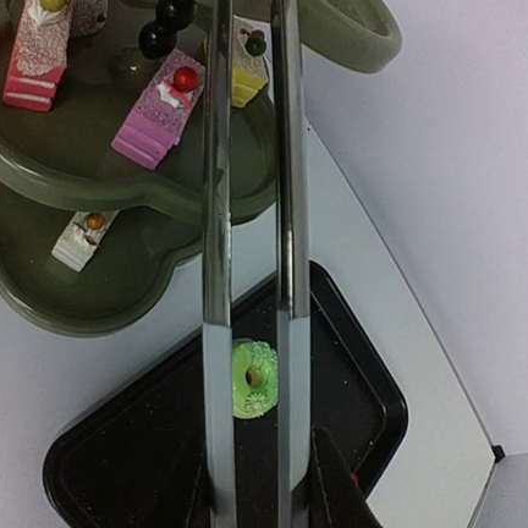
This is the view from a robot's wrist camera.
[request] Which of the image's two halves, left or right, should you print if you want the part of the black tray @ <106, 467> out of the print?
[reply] Right.
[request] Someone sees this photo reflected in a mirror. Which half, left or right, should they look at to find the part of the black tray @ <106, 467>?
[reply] Right.
